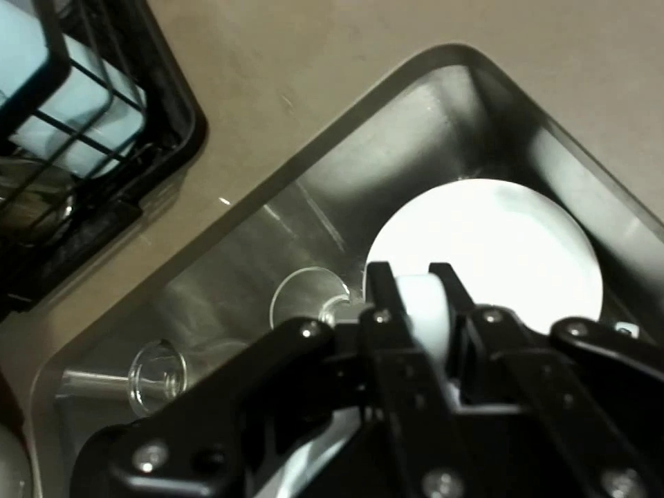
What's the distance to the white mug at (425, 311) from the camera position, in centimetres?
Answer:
roughly 14 centimetres
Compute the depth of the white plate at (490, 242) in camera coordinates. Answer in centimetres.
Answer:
roughly 39 centimetres
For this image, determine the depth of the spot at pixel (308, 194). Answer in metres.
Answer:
roughly 0.37 metres
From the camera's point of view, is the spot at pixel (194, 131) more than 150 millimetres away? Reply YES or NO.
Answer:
YES
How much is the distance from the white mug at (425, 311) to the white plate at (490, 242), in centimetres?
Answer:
roughly 27 centimetres
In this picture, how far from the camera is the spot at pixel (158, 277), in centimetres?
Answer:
roughly 36 centimetres
